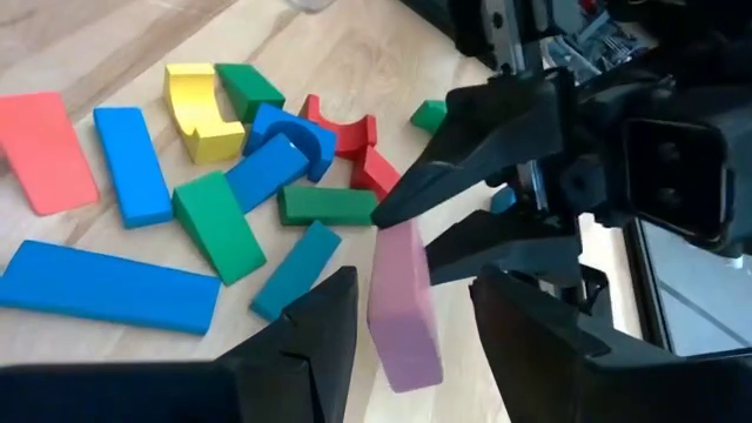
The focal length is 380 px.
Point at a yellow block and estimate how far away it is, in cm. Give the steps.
Position in the image: (213, 135)
Edge pixels: (179, 65), (225, 159)
Span in pixels = √((225 - 179)² + (159 - 65)²) = 105 px
Physical span ≈ 6.6 cm
Depth = focal length · physical span / span in pixels = 380 · 6.6 / 105 = 23.9 cm
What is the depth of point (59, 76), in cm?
23.4
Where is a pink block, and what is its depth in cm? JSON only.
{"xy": [401, 307], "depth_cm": 10.3}
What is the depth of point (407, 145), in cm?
37.3
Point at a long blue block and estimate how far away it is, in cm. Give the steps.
Position in the image: (68, 281)
Edge pixels: (104, 319), (113, 258)
Span in pixels = √((113 - 104)² + (319 - 258)²) = 62 px
Physical span ≈ 3.0 cm
Depth = focal length · physical span / span in pixels = 380 · 3.0 / 62 = 18.4 cm
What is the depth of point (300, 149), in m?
0.280
